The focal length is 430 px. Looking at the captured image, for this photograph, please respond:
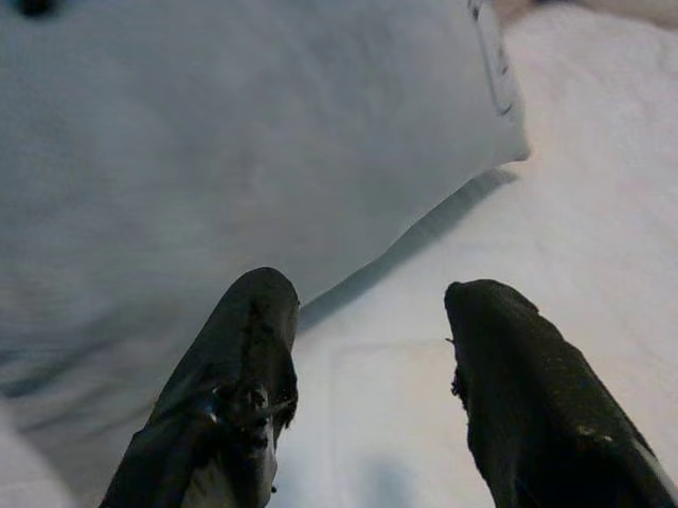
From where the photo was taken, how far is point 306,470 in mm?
213

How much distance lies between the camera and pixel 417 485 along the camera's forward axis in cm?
21.0

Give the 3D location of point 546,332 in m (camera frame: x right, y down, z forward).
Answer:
(0.035, 0.013, 0.072)

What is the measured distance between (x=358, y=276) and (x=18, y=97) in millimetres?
208

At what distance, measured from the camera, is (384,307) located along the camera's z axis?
283mm

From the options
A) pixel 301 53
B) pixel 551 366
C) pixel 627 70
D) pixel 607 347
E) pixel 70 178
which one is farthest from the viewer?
pixel 627 70

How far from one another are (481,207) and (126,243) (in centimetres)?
28.1

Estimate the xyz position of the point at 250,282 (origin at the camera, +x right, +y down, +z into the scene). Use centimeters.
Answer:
(-1.8, 0.6, 8.9)

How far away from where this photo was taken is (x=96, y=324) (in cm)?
16.6

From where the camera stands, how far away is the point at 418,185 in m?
0.274

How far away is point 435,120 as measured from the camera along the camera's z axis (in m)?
0.271

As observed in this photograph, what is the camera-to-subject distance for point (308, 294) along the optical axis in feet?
0.784

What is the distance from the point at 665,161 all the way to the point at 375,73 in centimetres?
36.0

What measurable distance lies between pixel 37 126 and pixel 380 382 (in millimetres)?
200

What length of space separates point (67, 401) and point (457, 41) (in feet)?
0.944

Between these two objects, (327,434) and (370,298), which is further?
(370,298)

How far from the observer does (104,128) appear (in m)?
0.166

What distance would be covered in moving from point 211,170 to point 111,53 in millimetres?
58

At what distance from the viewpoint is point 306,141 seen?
0.718ft

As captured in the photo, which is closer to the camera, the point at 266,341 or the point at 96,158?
the point at 266,341

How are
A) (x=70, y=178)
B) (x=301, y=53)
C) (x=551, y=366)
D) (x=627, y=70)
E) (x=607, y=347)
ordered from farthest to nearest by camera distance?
(x=627, y=70)
(x=607, y=347)
(x=301, y=53)
(x=70, y=178)
(x=551, y=366)

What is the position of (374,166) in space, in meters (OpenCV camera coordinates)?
(0.021, -0.049, 0.246)

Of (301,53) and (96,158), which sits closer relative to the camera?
(96,158)
